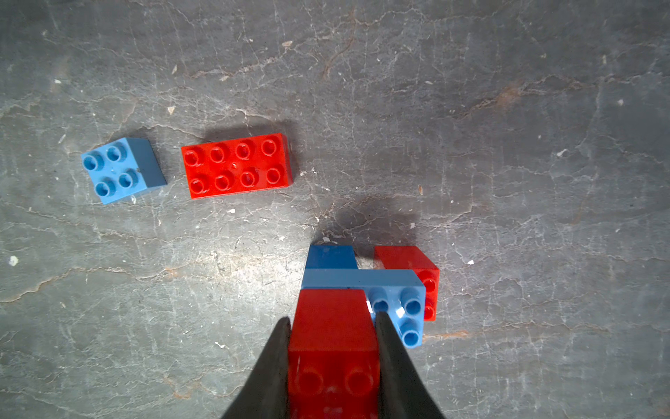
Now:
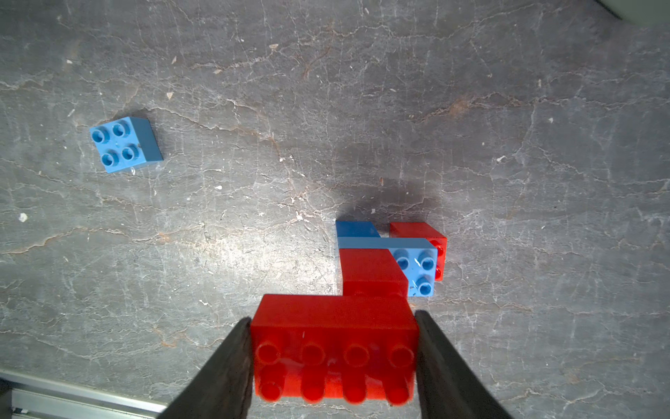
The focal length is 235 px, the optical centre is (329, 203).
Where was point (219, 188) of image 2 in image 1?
[232, 211]
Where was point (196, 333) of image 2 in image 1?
[213, 380]
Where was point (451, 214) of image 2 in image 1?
[505, 223]
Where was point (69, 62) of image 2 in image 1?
[57, 82]
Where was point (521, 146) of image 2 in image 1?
[585, 136]
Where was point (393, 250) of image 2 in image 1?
moved
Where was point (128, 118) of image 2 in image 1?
[124, 140]
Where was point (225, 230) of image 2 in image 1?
[241, 260]
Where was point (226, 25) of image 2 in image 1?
[232, 24]
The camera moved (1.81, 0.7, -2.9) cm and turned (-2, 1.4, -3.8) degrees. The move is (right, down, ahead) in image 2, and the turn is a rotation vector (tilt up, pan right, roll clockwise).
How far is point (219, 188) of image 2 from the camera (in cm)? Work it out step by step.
In image 1: (232, 211)
Lens distortion: small
With the camera's turn undone = (232, 211) rotated by (2, -1.4, 3.8) degrees = (225, 196)
Shift in y = 196 - 188 = 8 px, too small to triangulate
Depth by eye ~ 19.9 cm
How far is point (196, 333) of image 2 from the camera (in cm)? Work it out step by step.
In image 1: (213, 380)
Lens distortion: small, but non-square pixels can throw off triangulation
Depth by eye ~ 22.5 cm
